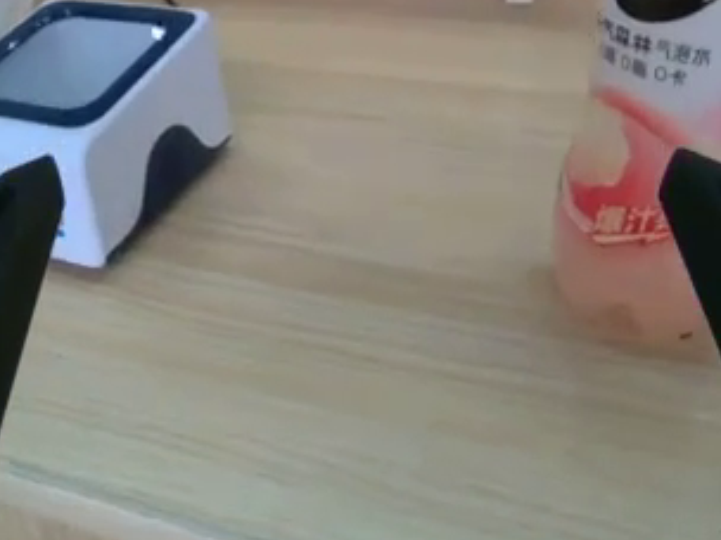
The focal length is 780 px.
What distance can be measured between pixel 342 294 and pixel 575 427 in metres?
0.094

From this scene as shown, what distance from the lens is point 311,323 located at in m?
0.283

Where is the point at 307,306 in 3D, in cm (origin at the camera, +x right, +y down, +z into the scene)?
(-2.0, 1.3, 29.0)

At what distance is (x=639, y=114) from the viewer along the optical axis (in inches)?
8.62

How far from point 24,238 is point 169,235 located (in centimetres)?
22.5

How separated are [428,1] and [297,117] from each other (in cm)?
16.1

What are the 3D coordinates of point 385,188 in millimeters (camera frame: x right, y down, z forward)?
(11, -36, 342)

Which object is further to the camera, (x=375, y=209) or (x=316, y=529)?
(x=375, y=209)

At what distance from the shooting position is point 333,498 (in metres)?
0.231

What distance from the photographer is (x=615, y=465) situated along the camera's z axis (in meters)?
0.235

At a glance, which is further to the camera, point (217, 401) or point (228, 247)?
point (228, 247)

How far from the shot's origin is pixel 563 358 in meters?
0.265

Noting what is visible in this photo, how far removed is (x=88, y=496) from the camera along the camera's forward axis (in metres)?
0.236

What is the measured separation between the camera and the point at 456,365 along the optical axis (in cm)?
26.5

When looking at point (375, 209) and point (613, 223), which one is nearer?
point (613, 223)

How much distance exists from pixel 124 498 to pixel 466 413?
10.6cm

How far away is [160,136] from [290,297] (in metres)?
0.090

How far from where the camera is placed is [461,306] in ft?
0.937

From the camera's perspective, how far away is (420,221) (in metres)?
0.323

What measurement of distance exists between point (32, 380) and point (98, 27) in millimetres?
162

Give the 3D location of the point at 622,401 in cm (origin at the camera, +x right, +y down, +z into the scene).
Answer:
(8.0, 4.0, 25.1)

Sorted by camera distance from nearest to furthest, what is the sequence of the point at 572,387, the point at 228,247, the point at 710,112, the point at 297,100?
the point at 710,112 < the point at 572,387 < the point at 228,247 < the point at 297,100

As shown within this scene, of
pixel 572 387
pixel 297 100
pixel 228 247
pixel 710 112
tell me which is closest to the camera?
pixel 710 112
